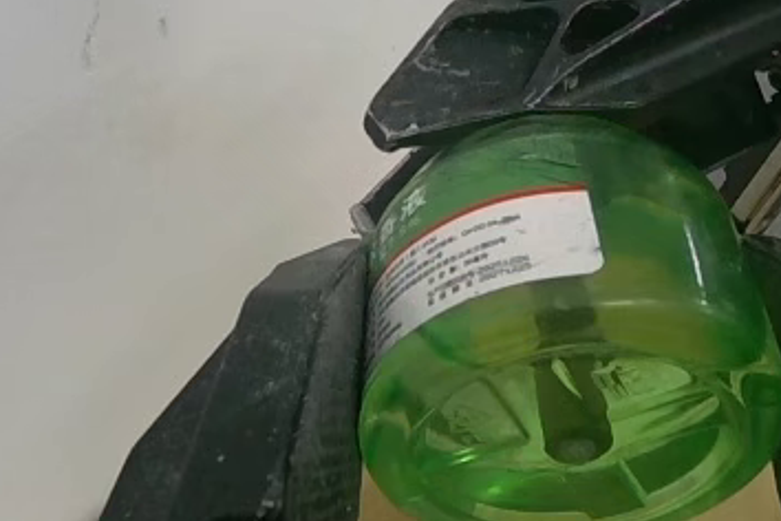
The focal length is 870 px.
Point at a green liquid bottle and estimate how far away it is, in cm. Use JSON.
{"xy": [565, 332], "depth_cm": 7.4}
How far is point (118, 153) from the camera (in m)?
0.275
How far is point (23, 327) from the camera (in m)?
0.258
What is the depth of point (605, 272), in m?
0.076
